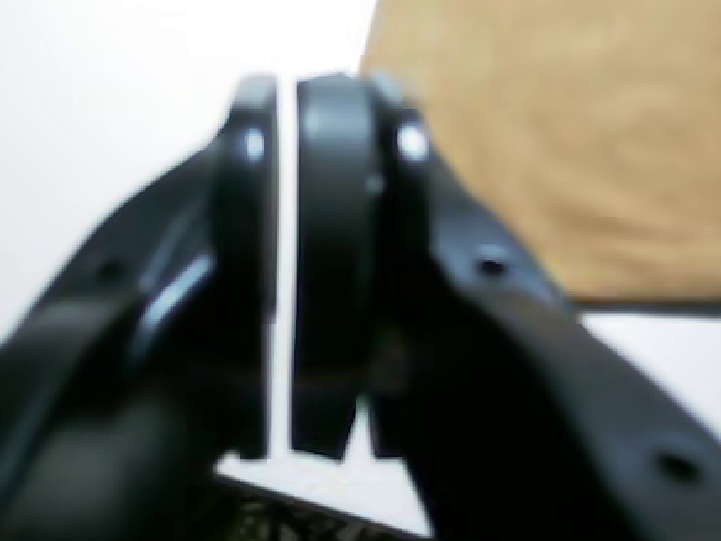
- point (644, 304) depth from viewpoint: 21.8 centimetres
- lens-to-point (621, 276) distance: 21.9 centimetres
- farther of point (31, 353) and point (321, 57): point (321, 57)
